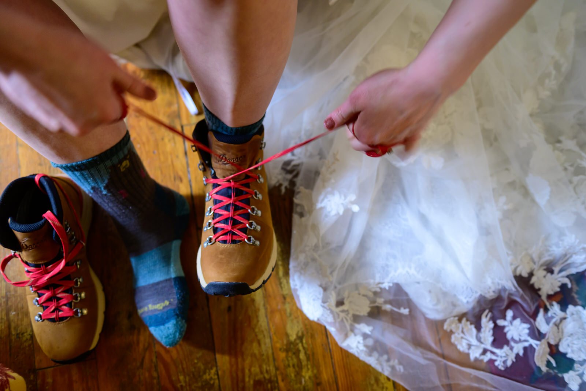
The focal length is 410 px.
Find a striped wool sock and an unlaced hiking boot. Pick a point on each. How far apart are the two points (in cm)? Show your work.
Striped wool sock: at (142, 232), depth ≈ 54.1 cm
Unlaced hiking boot: at (234, 217), depth ≈ 49.2 cm
Offset in the image plane ≈ 13.1 cm
Depth offset = 54.1 − 49.2 = 4.9 cm
Distance = √(offset in the image plane² + depth offset²) = √(13.1² + 4.9²) = 14.0 cm
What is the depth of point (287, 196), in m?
0.61
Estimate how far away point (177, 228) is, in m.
0.58
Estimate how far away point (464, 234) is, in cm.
48.9
